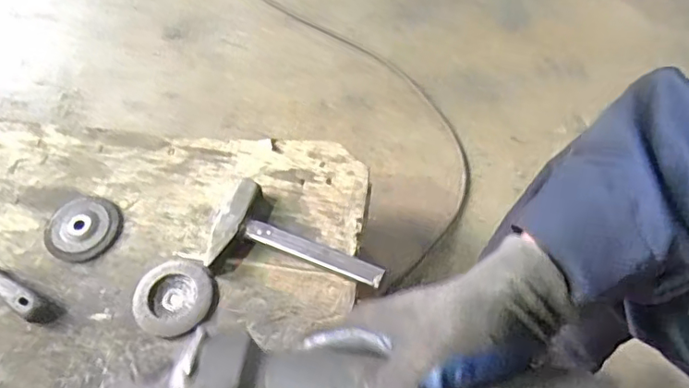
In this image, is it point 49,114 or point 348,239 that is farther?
point 49,114

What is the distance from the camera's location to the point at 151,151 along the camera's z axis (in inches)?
33.35

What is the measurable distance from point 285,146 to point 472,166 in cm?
35.6

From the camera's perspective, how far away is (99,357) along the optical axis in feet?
2.240

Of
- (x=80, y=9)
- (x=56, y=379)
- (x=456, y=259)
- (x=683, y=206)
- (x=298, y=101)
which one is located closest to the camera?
(x=683, y=206)

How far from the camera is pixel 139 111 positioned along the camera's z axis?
111.7 centimetres

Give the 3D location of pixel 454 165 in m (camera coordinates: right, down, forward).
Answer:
(0.190, -0.049, 0.984)

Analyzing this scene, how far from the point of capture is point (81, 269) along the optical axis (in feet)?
2.459

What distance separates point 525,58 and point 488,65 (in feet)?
0.249

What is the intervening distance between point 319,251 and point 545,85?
0.643 meters

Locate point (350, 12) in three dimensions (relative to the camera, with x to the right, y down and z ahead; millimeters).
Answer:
(13, -403, 1267)

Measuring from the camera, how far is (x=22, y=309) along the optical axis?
27.38 inches

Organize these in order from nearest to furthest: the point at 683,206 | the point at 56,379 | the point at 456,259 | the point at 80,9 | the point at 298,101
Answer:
the point at 683,206
the point at 56,379
the point at 456,259
the point at 298,101
the point at 80,9

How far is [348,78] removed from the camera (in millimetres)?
1136

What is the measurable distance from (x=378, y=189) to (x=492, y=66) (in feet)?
1.249

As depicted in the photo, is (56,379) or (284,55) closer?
(56,379)

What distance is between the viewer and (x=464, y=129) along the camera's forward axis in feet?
3.400

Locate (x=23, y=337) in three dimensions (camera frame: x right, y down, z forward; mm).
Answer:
(-394, 176, 701)

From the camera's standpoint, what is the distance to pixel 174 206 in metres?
0.795

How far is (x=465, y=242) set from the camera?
893mm

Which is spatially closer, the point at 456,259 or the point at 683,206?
the point at 683,206

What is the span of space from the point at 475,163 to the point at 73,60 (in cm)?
87.4

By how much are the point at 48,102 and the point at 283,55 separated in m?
0.481
